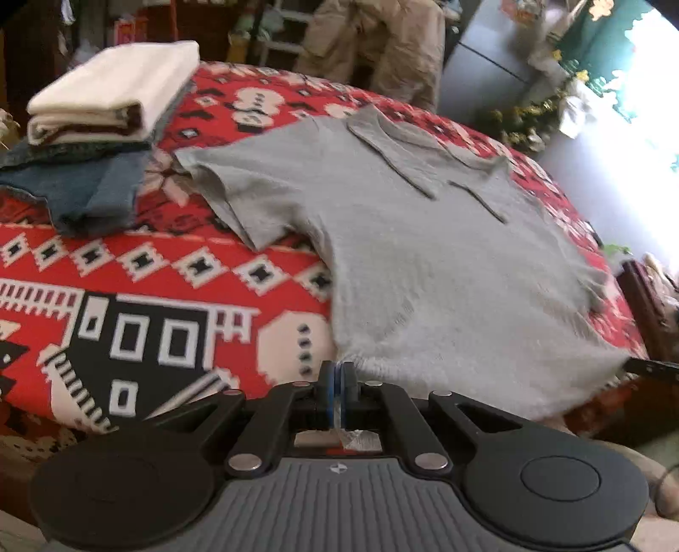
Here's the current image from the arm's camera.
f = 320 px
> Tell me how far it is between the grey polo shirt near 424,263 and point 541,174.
Around 0.574 metres.
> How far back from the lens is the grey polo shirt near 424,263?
Around 0.270 metres.
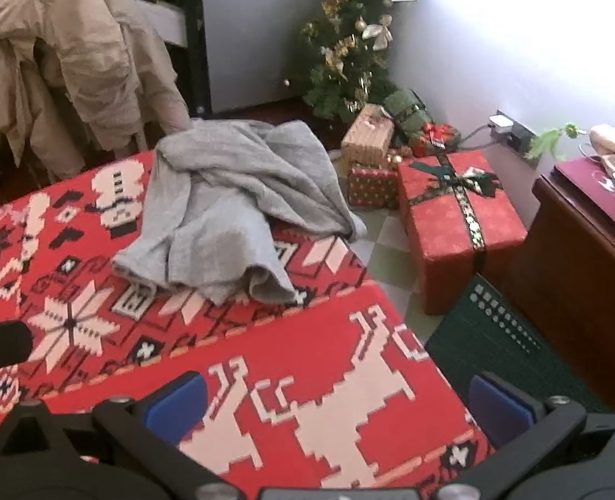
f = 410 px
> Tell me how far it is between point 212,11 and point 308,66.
Around 0.423 metres.
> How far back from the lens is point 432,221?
Around 0.829 metres.
